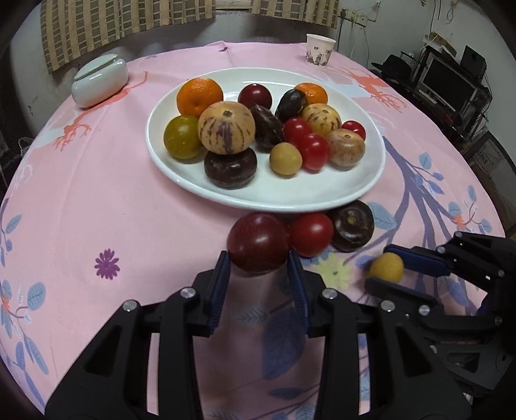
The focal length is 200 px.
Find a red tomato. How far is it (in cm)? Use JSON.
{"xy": [311, 234], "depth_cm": 12.3}
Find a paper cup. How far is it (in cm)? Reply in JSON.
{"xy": [319, 49], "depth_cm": 33.5}
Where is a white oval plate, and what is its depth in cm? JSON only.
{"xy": [355, 191], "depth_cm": 13.7}
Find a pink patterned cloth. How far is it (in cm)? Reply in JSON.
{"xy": [113, 210], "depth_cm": 14.4}
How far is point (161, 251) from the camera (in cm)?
13.1
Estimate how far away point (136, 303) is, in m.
0.07
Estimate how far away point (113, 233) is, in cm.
13.2
